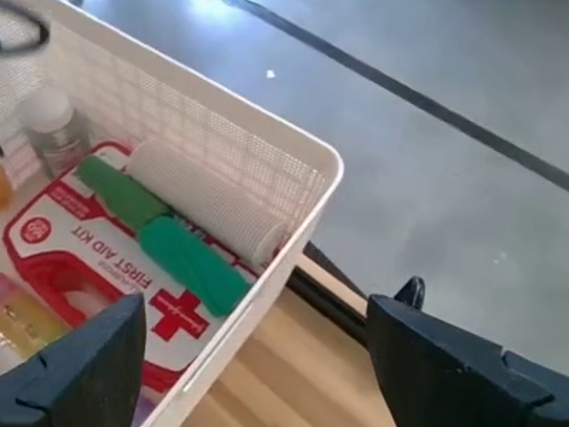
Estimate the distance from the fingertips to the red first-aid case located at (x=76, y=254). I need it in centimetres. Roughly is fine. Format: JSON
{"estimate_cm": 37}

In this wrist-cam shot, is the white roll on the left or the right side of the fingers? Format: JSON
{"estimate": "left"}

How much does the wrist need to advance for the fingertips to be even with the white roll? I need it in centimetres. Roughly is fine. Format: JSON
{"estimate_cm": 31}

